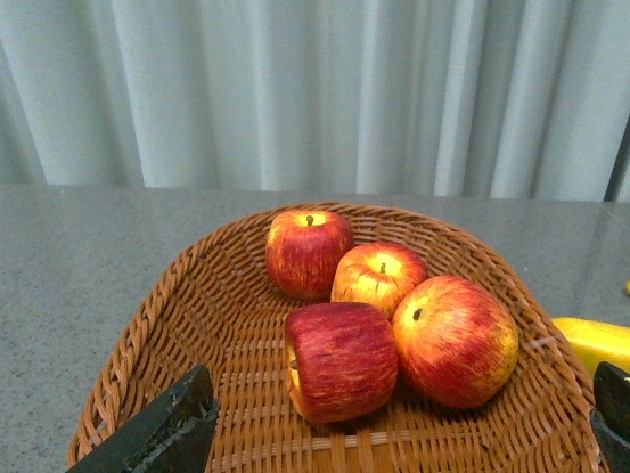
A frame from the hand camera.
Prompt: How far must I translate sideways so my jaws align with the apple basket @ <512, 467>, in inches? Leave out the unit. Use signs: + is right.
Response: 2.7

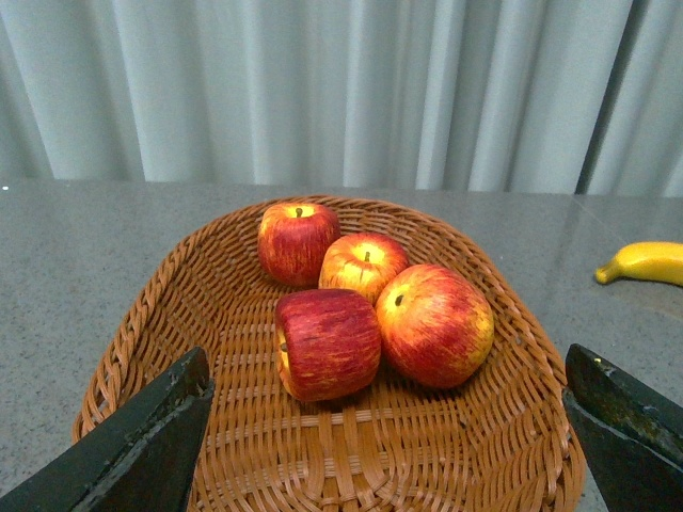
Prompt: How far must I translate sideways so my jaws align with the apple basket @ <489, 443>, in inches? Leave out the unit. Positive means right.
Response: 2.7

